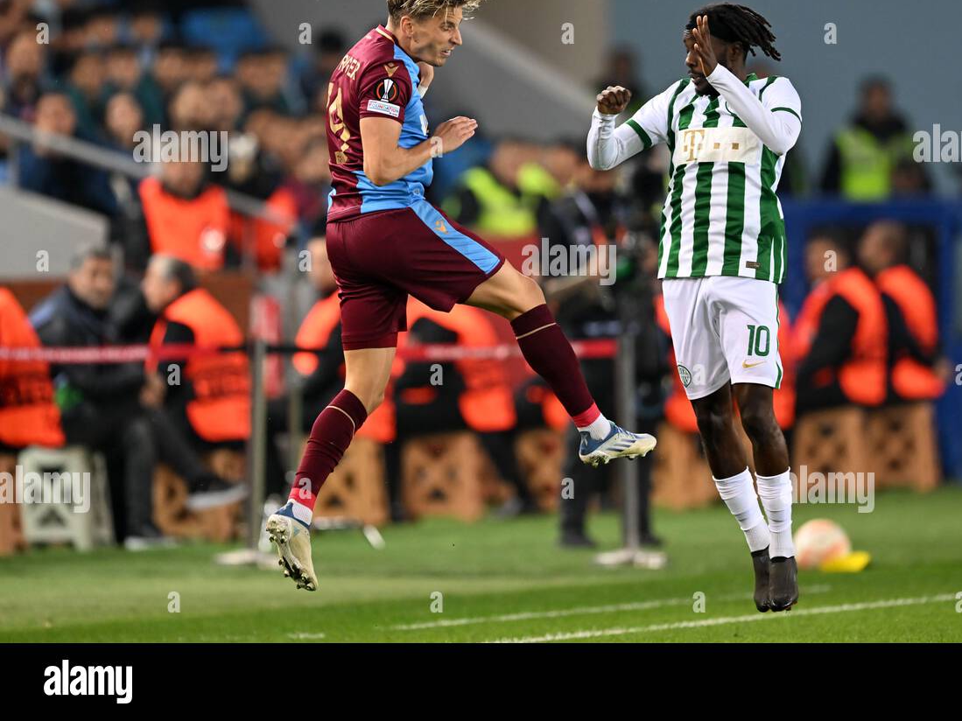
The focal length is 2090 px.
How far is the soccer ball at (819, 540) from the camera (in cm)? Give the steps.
Edge pixels: (794, 543), (851, 543)
Physical size ≈ 30.2 cm
Size in pixels = 851 - 794 = 57 px
Depth = focal length × physical size / size in pixels = 2090 × 30.2 / 57 = 1107.3 cm
